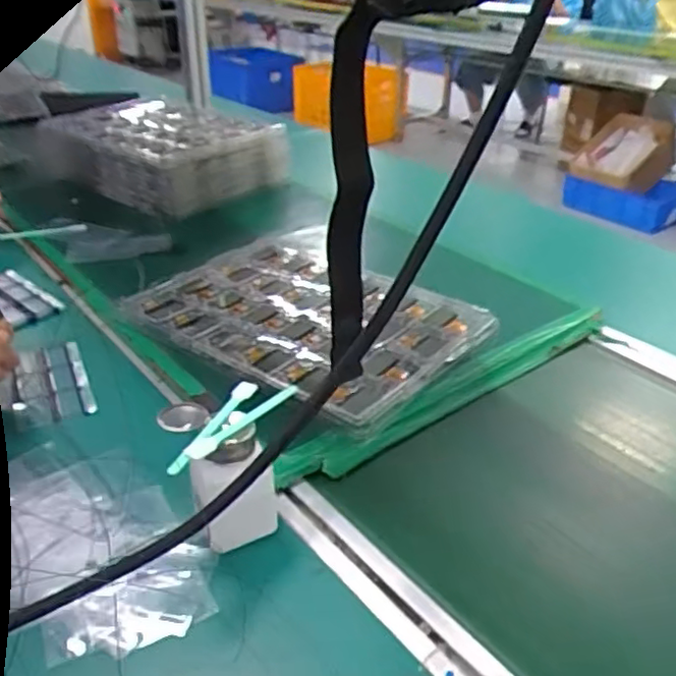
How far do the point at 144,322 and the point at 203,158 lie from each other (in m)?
0.417

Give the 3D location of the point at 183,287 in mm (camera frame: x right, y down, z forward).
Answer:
(-186, -61, 813)

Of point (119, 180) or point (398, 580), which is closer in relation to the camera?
point (398, 580)

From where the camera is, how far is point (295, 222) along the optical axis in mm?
1042

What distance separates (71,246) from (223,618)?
2.216 ft

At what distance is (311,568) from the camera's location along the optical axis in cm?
50.1

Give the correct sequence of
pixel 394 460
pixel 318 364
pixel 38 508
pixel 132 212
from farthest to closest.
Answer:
pixel 132 212, pixel 318 364, pixel 394 460, pixel 38 508

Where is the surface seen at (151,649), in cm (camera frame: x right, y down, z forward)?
(-12.4, 20.7, 44.9)

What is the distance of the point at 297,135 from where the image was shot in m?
1.595

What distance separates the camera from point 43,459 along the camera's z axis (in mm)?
596

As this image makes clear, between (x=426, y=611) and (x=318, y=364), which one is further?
(x=318, y=364)

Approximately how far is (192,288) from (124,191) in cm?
36.4

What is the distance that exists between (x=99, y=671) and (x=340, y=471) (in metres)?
0.241

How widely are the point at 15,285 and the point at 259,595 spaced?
1.886 feet

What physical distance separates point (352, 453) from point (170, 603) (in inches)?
7.85

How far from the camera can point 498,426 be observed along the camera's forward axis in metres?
0.652

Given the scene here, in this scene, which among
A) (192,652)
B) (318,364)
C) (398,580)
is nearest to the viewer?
(192,652)

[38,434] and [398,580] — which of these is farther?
[38,434]

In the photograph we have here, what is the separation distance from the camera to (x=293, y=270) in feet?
2.876

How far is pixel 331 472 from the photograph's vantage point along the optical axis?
1.930ft

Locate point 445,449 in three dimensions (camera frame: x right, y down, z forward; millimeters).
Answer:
(100, 103, 625)

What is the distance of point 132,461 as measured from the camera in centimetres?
58.6

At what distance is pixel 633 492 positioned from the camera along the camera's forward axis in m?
0.584
